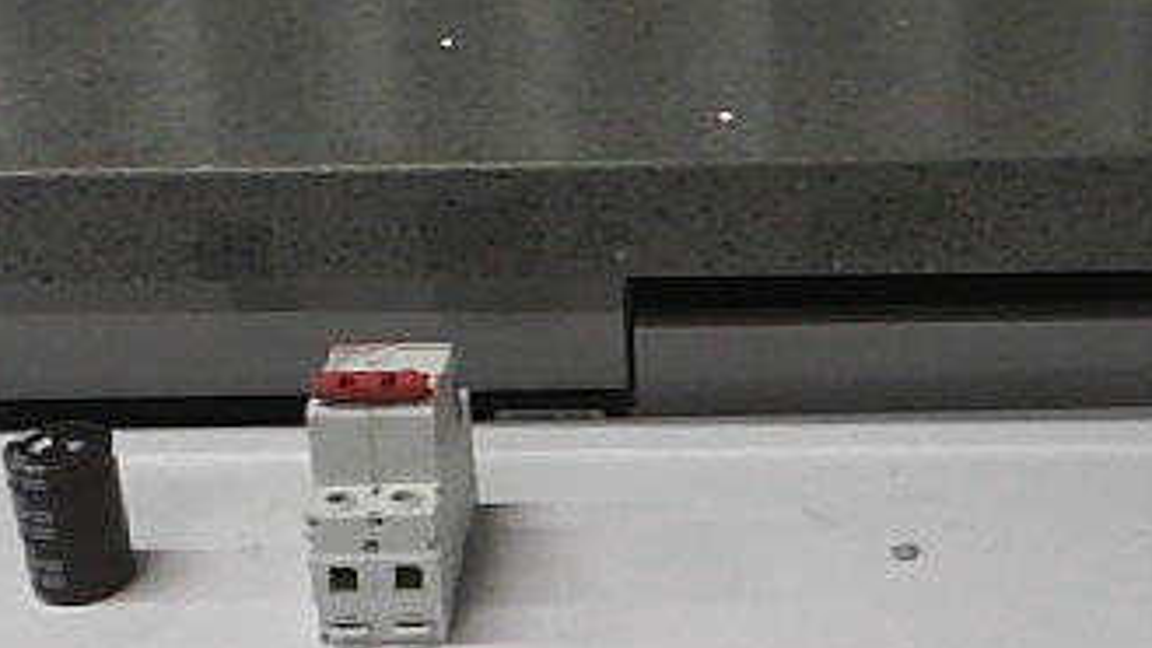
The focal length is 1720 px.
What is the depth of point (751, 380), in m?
0.605
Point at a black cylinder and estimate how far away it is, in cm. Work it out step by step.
Location: (61, 467)
Endpoints: (53, 425), (88, 600)
Size in pixels = √((88 − 53)² + (600 − 425)²) = 178 px
Actual size ≈ 5.2 cm
Depth = focal length × actual size / size in pixels = 1720 × 5.2 / 178 = 50.2 cm
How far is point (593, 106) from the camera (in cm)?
61.2
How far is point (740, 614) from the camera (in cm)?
48.6
